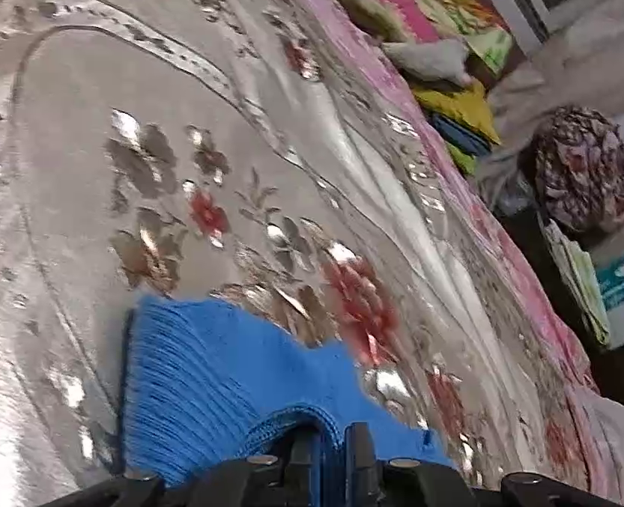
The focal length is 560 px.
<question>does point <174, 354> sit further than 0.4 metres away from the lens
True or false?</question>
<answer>false</answer>
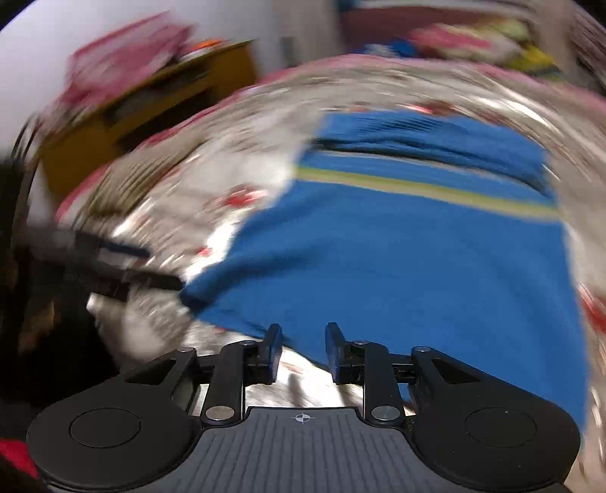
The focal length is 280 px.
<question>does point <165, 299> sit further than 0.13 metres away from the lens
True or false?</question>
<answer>true</answer>
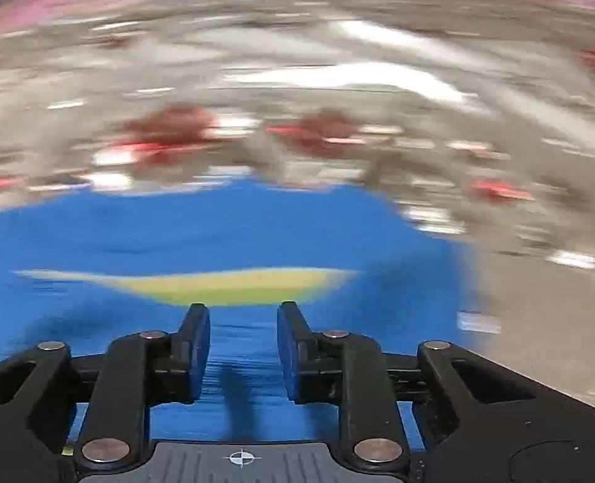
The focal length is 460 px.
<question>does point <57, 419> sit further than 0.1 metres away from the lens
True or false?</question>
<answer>false</answer>
